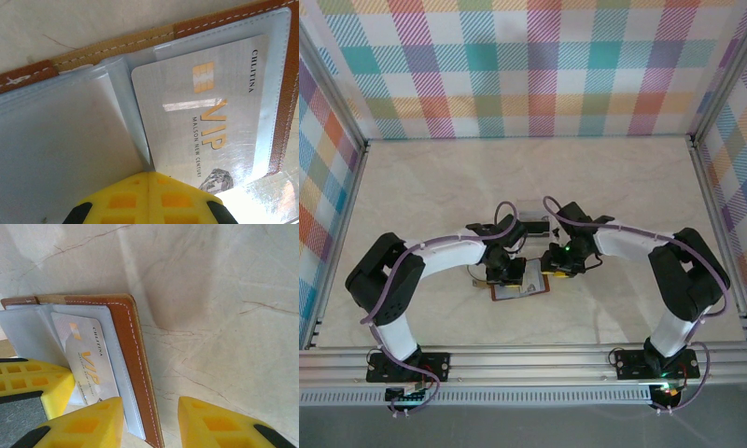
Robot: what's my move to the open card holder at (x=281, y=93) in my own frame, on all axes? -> 0.064m right, 0.042m up, 0.015m forward
